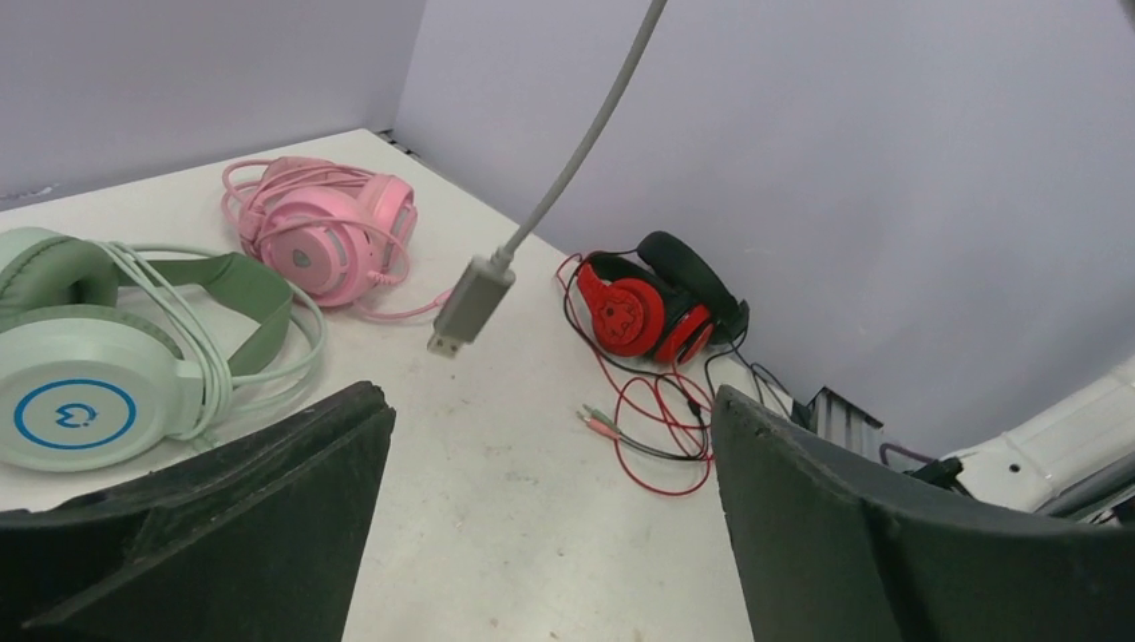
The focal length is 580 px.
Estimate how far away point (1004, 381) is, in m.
0.707
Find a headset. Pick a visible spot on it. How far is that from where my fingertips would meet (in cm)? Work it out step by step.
Where the fingertips would meet: at (544, 394), depth ≈ 14.9 cm
Headset: at (668, 310), depth ≈ 63.8 cm
Ahead = object depth − fingertip depth = 63.8 − 14.9 = 48.9 cm
Right of the fingertips ≈ 12.0 cm
Down from the fingertips ≈ -3.6 cm
Distance = √(ahead² + right² + down²) = √(48.9² + 12.0² + (-3.6)²) = 50.5 cm
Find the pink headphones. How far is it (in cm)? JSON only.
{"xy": [324, 217], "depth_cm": 46.9}
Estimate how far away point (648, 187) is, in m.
0.776
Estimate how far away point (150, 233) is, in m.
0.506
